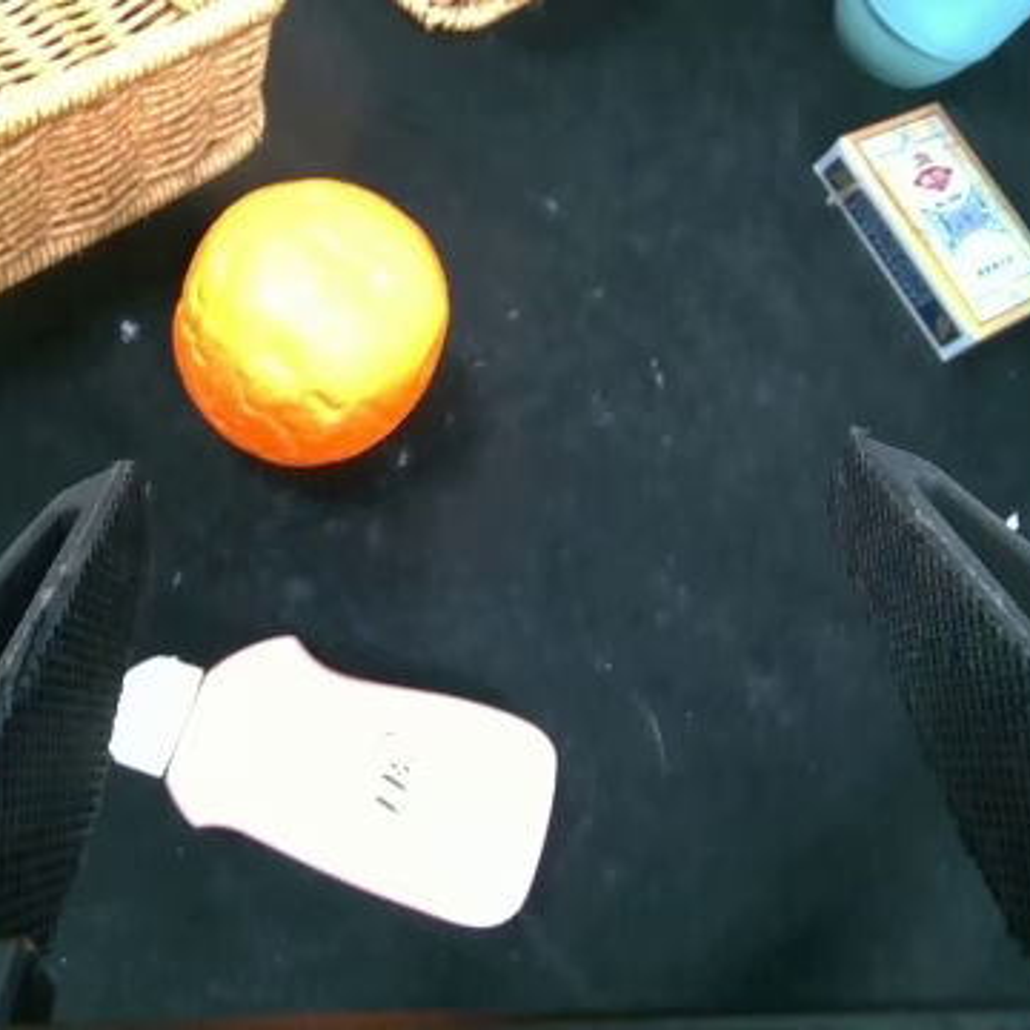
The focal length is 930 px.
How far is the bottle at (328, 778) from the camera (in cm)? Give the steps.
Real size ~ 4.5 cm
Edge pixels: (300, 859), (364, 681)
Apparent size = sqrt((364 - 300)**2 + (859 - 681)**2) = 189 px
Depth = focal length * real size / apparent size = 930 * 4.5 / 189 = 22.1 cm
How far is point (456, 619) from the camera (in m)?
0.276
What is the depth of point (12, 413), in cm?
26.1
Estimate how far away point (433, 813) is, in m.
0.227
